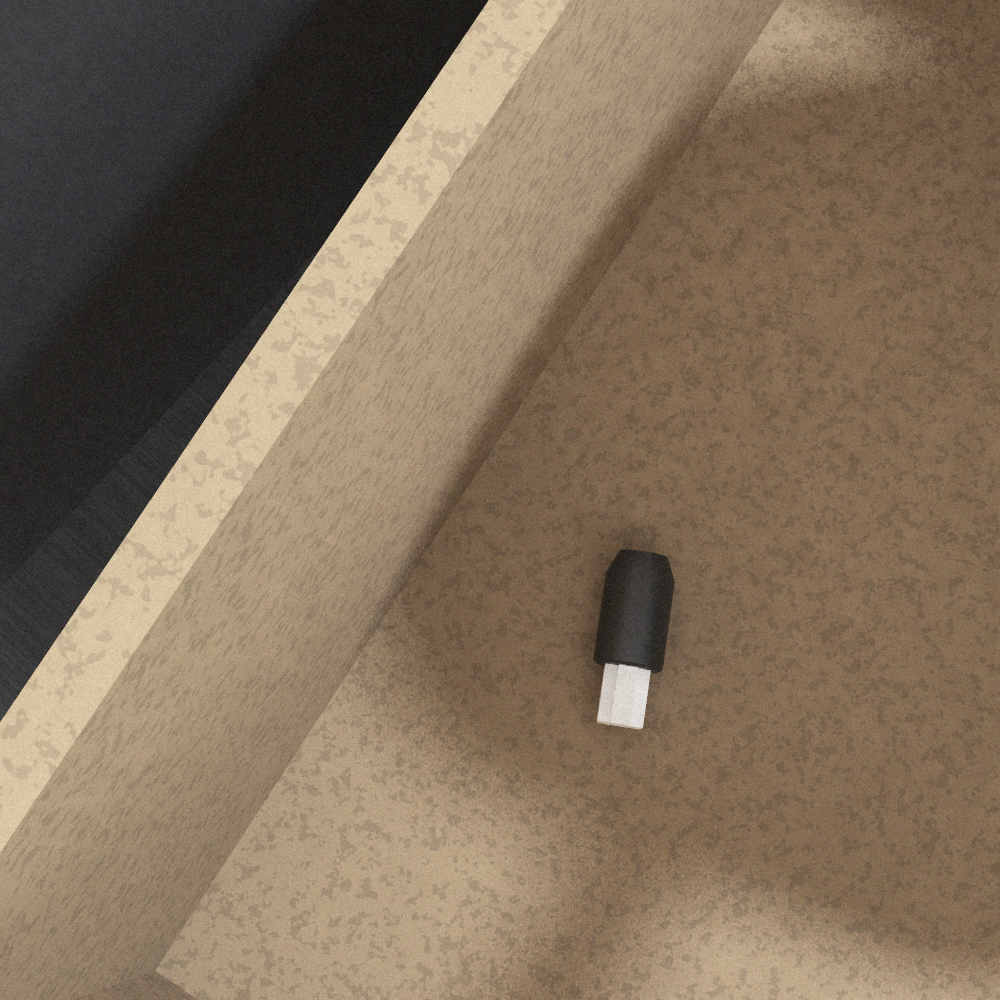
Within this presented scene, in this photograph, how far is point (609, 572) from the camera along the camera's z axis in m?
0.473

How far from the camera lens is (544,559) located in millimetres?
485

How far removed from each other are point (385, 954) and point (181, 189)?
198 mm

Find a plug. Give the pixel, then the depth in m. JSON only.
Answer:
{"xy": [632, 633], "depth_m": 0.466}

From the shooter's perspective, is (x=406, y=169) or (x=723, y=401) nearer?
(x=406, y=169)

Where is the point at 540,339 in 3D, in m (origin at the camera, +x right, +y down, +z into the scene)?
(0.010, -0.040, 0.456)

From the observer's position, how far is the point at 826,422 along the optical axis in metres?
0.491

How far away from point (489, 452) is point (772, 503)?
0.076 m

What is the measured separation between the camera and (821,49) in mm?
510

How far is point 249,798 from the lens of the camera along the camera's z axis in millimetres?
447

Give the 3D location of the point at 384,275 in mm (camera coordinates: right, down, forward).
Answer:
(-17, -33, 273)

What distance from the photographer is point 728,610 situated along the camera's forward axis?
0.482 meters

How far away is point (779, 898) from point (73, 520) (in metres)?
0.208

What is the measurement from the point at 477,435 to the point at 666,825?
112mm

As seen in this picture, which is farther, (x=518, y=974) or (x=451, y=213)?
(x=518, y=974)

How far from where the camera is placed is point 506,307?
15.16 inches

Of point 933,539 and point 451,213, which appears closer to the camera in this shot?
point 451,213

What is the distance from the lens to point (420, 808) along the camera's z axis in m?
0.473
